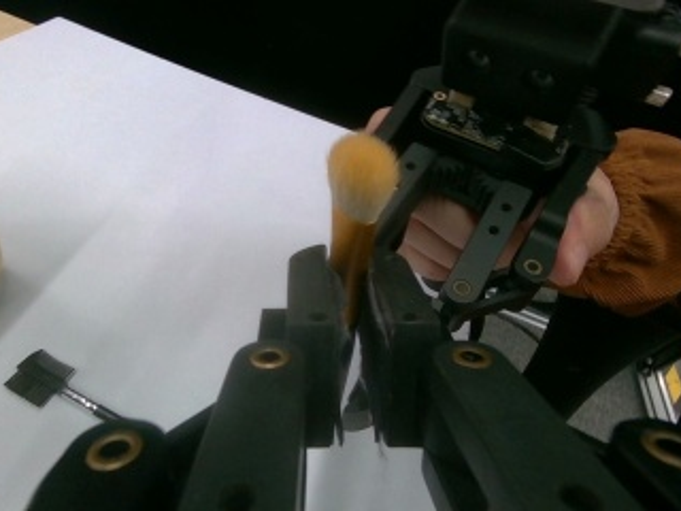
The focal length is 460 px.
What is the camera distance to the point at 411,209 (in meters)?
0.165

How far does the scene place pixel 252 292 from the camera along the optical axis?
12.19 inches

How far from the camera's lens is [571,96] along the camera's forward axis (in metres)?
0.141

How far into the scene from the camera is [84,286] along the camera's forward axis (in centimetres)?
27.2

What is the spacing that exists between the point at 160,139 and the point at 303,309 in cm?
36.4

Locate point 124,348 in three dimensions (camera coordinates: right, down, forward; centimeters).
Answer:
(-12.4, 5.3, 25.4)

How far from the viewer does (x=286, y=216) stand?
14.64 inches

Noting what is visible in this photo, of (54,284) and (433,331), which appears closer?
(433,331)

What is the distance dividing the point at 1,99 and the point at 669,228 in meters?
0.482

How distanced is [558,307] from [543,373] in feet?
0.245

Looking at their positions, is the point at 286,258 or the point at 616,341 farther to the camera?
the point at 616,341

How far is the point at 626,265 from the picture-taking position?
0.251m

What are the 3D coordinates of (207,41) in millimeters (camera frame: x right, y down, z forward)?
(-259, -415, 874)

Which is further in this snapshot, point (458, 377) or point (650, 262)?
point (650, 262)

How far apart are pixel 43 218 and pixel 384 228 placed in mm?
259

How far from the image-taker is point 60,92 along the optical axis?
0.394 meters

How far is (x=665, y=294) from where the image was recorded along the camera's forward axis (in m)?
0.251
